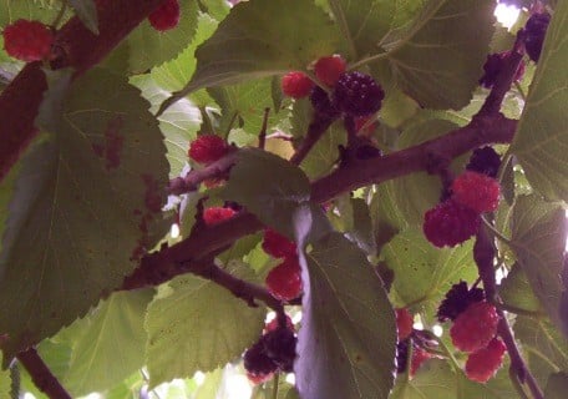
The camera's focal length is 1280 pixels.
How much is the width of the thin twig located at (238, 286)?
0.6 centimeters.
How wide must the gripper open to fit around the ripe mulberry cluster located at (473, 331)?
1.8 centimeters.
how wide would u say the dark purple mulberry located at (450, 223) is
1.5 centimeters.
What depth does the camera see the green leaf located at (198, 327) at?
49.4 centimeters.
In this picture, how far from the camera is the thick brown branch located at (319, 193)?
40.4 centimeters.
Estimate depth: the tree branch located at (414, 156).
40.5 centimeters.
